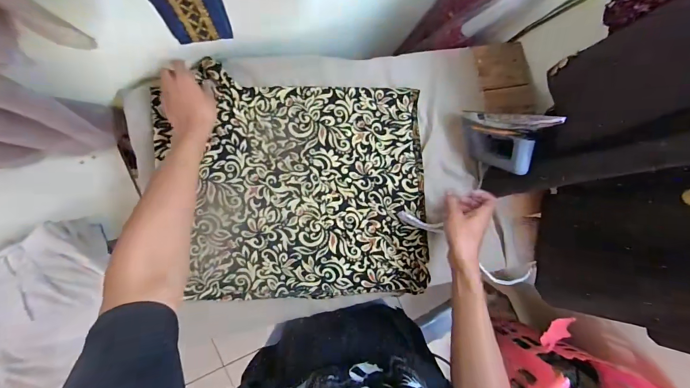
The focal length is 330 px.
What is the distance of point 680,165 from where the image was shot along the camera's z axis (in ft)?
1.454

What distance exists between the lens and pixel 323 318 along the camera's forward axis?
64.5 centimetres

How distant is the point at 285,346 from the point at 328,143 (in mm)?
388

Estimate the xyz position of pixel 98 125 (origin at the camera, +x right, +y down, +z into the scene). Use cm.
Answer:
(-46.4, -12.8, 62.2)

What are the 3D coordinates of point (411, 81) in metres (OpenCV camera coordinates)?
(0.133, -0.226, 0.668)

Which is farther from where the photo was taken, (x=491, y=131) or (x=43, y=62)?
(x=491, y=131)

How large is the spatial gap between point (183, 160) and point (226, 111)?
0.690ft

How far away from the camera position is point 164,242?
0.364 meters

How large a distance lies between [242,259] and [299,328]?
172 mm

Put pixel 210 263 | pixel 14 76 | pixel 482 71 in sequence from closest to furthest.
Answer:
pixel 14 76
pixel 210 263
pixel 482 71

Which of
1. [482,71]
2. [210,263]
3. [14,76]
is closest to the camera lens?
[14,76]

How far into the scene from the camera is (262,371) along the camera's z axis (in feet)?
1.887

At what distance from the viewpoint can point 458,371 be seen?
0.465 metres

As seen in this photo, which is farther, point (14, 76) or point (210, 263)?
point (210, 263)

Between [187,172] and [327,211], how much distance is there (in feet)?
0.893

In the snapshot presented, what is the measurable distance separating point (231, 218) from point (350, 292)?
10.29 inches

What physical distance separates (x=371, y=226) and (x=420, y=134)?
21.1 centimetres

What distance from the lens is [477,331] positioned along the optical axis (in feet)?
1.535

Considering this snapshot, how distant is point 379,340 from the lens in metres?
0.602

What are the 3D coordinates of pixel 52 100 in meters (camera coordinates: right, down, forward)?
(-0.448, -0.143, 0.507)

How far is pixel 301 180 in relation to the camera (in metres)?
0.631

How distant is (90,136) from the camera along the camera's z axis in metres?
0.625

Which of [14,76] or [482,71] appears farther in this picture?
[482,71]
